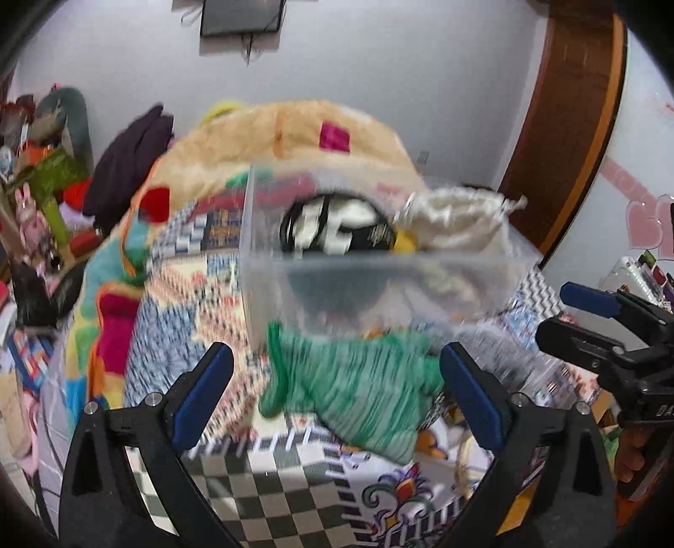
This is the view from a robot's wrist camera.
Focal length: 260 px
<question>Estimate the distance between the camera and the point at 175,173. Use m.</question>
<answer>Its depth is about 0.472 meters.</answer>
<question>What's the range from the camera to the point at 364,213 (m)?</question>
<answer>0.240 meters.</answer>
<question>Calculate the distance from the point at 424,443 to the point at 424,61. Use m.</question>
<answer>It's about 1.748 meters.</answer>
